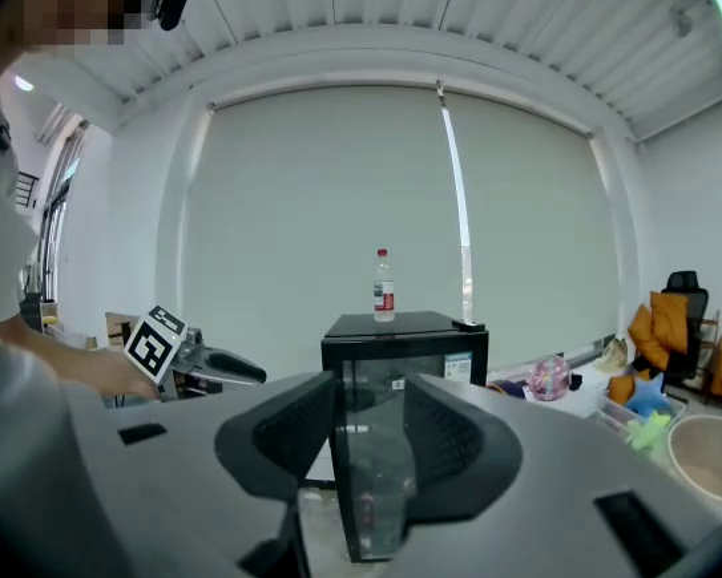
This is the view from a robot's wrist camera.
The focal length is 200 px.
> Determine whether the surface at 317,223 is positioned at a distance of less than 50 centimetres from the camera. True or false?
false
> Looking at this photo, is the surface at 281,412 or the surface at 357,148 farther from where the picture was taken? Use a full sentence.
For the surface at 281,412 versus the surface at 357,148, the deeper object is the surface at 357,148.
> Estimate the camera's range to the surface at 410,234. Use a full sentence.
Looking through the camera, the surface at 410,234 is about 104.9 centimetres away.
